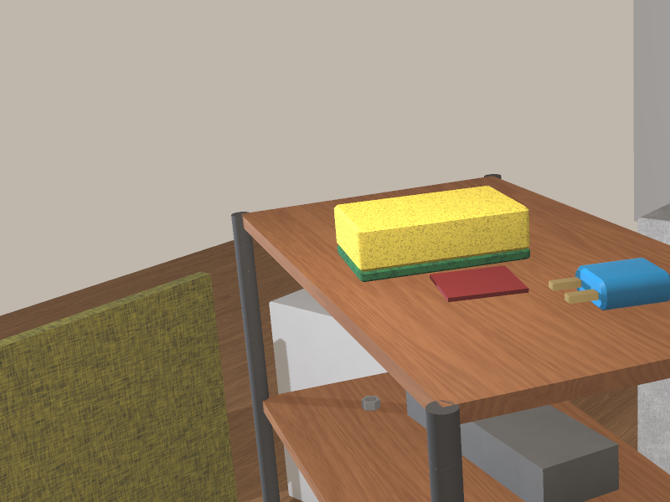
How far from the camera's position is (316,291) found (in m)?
0.61

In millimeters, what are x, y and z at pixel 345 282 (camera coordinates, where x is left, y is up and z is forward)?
(-6, -19, 608)

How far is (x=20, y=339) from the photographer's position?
3.589ft

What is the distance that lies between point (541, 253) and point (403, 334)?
0.500 ft

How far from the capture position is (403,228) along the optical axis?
0.60 meters

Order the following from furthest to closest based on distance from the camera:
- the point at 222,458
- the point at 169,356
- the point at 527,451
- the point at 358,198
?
the point at 222,458, the point at 169,356, the point at 358,198, the point at 527,451

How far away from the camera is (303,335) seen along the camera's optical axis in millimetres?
3088

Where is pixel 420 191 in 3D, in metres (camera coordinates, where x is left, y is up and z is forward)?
(-0.068, 0.048, 0.820)

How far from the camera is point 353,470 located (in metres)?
0.71

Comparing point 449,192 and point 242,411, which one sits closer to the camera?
point 449,192

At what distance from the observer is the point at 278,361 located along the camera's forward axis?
126.12 inches

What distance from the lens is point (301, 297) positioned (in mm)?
3175

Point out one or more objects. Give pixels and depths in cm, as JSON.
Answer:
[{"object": "tile", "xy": [477, 284], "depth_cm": 57.8}, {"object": "block", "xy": [538, 453], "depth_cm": 64.3}]

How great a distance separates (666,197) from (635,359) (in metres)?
5.68

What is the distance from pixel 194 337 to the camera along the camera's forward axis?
4.147 feet

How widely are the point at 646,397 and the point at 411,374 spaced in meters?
2.83

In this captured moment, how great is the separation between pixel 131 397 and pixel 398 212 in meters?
0.67

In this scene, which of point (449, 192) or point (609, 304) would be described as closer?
point (609, 304)
